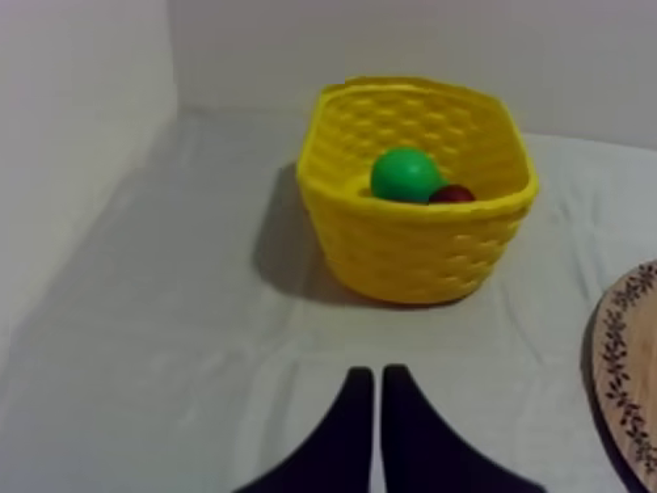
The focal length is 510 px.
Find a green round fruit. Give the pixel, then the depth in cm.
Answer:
(407, 175), 44.1 cm

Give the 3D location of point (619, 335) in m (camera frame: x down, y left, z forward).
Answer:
(0.070, -0.229, 0.350)

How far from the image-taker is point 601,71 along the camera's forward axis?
57.2cm

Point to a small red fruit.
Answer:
(453, 194)

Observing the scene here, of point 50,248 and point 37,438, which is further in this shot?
point 50,248

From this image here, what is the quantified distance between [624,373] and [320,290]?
0.25m

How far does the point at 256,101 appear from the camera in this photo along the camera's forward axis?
694mm

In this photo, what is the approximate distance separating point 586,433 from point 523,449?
1.91 inches

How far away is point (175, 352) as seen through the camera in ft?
1.24

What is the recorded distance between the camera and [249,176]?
0.57m

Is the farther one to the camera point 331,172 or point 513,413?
point 331,172

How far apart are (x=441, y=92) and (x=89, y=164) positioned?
38.7 cm

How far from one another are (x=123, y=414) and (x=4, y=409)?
0.364 ft

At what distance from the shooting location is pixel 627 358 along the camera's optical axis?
0.33 metres

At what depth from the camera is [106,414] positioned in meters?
0.33

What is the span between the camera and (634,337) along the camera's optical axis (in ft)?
1.14

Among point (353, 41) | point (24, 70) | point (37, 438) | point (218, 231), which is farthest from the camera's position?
point (353, 41)

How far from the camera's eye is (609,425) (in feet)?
0.95

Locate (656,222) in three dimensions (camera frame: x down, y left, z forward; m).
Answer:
(-0.028, -0.358, 0.472)
